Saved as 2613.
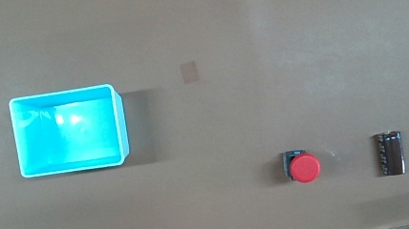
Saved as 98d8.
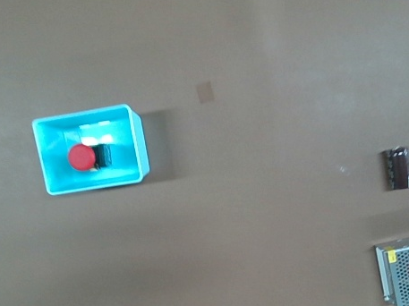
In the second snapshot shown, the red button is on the left.
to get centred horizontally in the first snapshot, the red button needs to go left.
